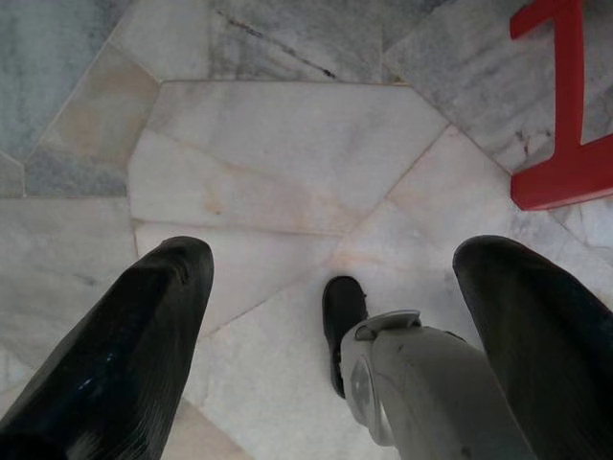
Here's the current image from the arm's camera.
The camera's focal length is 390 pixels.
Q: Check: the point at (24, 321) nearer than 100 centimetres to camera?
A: Yes.
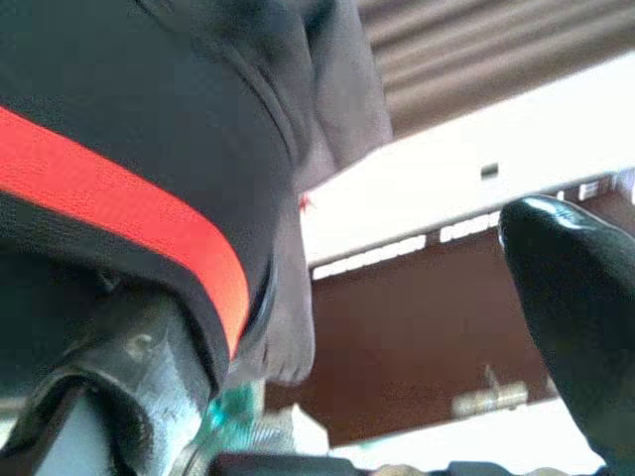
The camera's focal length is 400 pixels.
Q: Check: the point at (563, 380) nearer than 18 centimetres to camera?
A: Yes.
